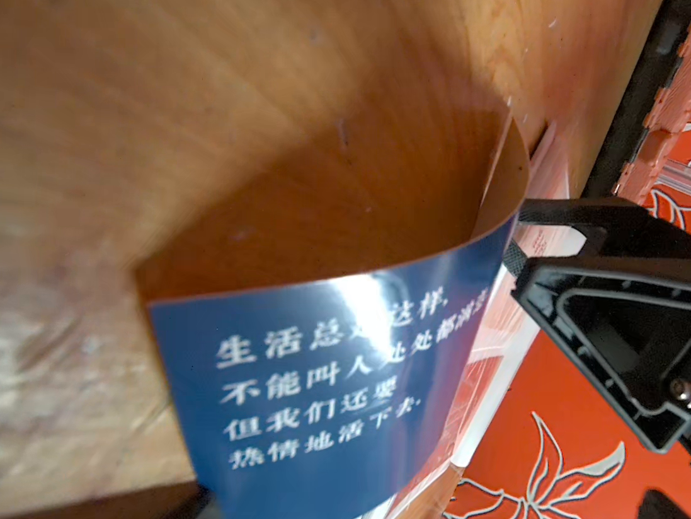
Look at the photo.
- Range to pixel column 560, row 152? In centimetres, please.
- 22.5cm
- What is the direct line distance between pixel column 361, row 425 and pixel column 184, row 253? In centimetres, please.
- 5.9cm
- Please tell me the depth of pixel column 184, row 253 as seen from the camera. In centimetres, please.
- 6.6cm
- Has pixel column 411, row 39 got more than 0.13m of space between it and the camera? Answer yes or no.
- no
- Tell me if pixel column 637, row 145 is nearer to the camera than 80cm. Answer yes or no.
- yes
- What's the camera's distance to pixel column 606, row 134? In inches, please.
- 14.5in
